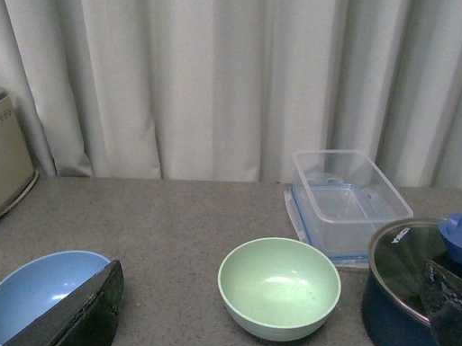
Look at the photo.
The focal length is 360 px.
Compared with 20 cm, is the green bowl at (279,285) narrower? Yes
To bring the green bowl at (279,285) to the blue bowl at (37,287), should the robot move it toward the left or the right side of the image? Left
